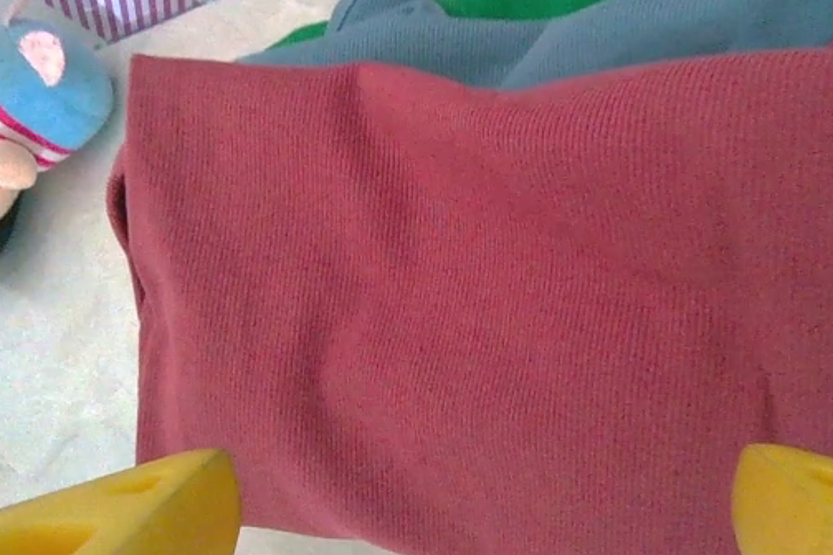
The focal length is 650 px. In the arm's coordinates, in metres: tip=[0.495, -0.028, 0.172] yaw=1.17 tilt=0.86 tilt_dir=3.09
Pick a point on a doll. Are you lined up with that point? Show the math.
Doll: at (17, 119)
Spot straight below the gripper: (603, 475)
Error right in the image ≈ -0.314 m
Error up in the image ≈ 0.185 m
Image right, in the arm's axes = (cos(yaw), sin(yaw)) = (cos(1.17), sin(1.17)) = (0.390, 0.921)
Image up, in the arm's axes = (-sin(yaw), cos(yaw)) = (-0.921, 0.390)
Move = error right × image right + error up × image up = -0.314 × (0.390, 0.921) + 0.185 × (-0.921, 0.390) = (-0.293, -0.217) m
Goal = tip + move = (0.495, -0.028) + (-0.293, -0.217) = (0.202, -0.245) m
Length of the move = √((-0.293)² + (-0.217)²) = 0.365 m
Lined up (within 0.02 m)? 0.365 ≥ 0.02, so no
